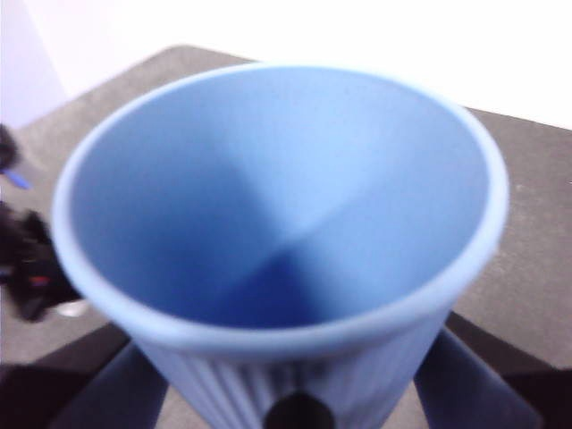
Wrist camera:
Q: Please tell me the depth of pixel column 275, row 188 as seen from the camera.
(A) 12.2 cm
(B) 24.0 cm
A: A
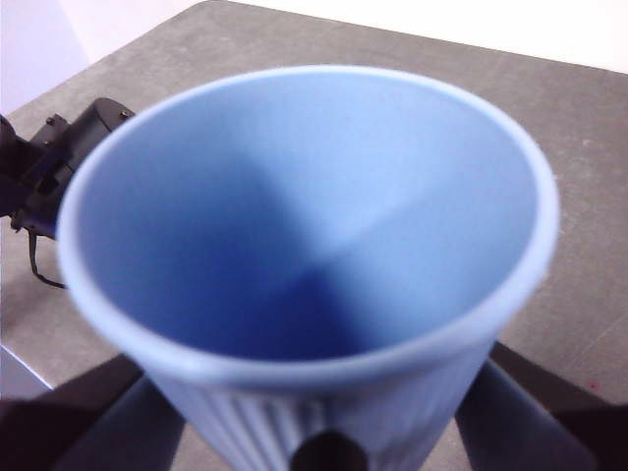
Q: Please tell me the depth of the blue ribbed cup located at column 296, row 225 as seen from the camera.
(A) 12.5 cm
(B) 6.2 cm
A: A
